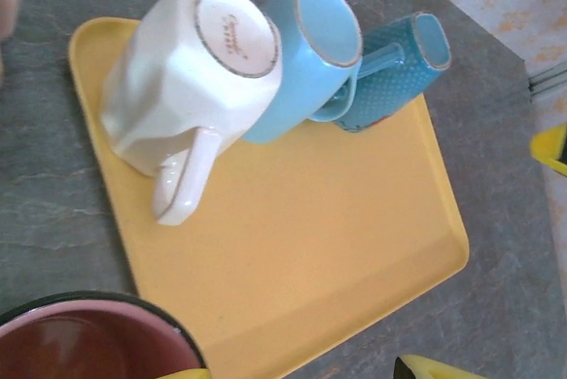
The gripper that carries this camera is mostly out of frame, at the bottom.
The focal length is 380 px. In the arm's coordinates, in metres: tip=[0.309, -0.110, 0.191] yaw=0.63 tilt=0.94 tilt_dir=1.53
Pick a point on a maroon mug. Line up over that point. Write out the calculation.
Maroon mug: pixel (69, 348)
Where the gripper would land: (134, 351)
Gap right in the picture ≈ -0.025 m
Gap up in the picture ≈ 0.001 m
Picture right, in the arm's axes = (cos(yaw), sin(yaw)) = (cos(0.63), sin(0.63)) = (0.808, 0.589)
Picture up, in the arm's axes = (-sin(yaw), cos(yaw)) = (-0.589, 0.808)
Move = gap right * picture right + gap up * picture up = -0.025 * (0.808, 0.589) + 0.001 * (-0.589, 0.808) = (-0.021, -0.014) m
New position = tip + move = (0.309, -0.110) + (-0.021, -0.014) = (0.288, -0.124) m
Distance to move = sqrt((-0.021)^2 + (-0.014)^2) = 0.025 m
Lined up already (within 0.02 m)? 0.025 >= 0.02, so no
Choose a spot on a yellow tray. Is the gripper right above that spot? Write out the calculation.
Yellow tray: pixel (324, 226)
Where the gripper would land: (134, 351)
Gap right in the picture ≈ 0.166 m
Gap up in the picture ≈ 0.099 m
Picture right, in the arm's axes = (cos(yaw), sin(yaw)) = (cos(0.63), sin(0.63)) = (0.808, 0.589)
Picture up, in the arm's axes = (-sin(yaw), cos(yaw)) = (-0.589, 0.808)
Move = gap right * picture right + gap up * picture up = 0.166 * (0.808, 0.589) + 0.099 * (-0.589, 0.808) = (0.076, 0.178) m
New position = tip + move = (0.309, -0.110) + (0.076, 0.178) = (0.385, 0.068) m
Distance to move = sqrt(0.076^2 + 0.178^2) = 0.194 m
Lined up (within 0.02 m)? 0.194 >= 0.02, so no
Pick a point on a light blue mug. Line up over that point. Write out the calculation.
Light blue mug: pixel (319, 29)
Where the gripper would land: (134, 351)
Gap right in the picture ≈ 0.072 m
Gap up in the picture ≈ 0.187 m
Picture right, in the arm's axes = (cos(yaw), sin(yaw)) = (cos(0.63), sin(0.63)) = (0.808, 0.589)
Picture up, in the arm's axes = (-sin(yaw), cos(yaw)) = (-0.589, 0.808)
Move = gap right * picture right + gap up * picture up = 0.072 * (0.808, 0.589) + 0.187 * (-0.589, 0.808) = (-0.052, 0.194) m
New position = tip + move = (0.309, -0.110) + (-0.052, 0.194) = (0.257, 0.084) m
Distance to move = sqrt((-0.052)^2 + 0.194^2) = 0.201 m
Lined up already (within 0.02 m)? 0.201 >= 0.02, so no
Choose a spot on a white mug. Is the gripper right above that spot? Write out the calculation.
White mug: pixel (196, 75)
Where the gripper would land: (134, 351)
Gap right in the picture ≈ -0.003 m
Gap up in the picture ≈ 0.123 m
Picture right, in the arm's axes = (cos(yaw), sin(yaw)) = (cos(0.63), sin(0.63)) = (0.808, 0.589)
Picture up, in the arm's axes = (-sin(yaw), cos(yaw)) = (-0.589, 0.808)
Move = gap right * picture right + gap up * picture up = -0.003 * (0.808, 0.589) + 0.123 * (-0.589, 0.808) = (-0.075, 0.098) m
New position = tip + move = (0.309, -0.110) + (-0.075, 0.098) = (0.234, -0.012) m
Distance to move = sqrt((-0.075)^2 + 0.098^2) = 0.123 m
Lined up (within 0.02 m)? 0.123 >= 0.02, so no
